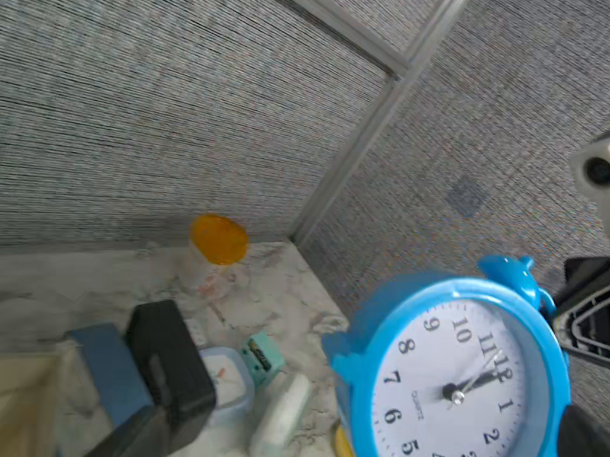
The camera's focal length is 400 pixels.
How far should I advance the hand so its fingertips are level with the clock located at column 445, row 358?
About 68 millimeters, forward only.
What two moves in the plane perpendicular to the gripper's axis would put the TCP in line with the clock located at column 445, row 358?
You'd move 41 millimeters right and 54 millimeters down.
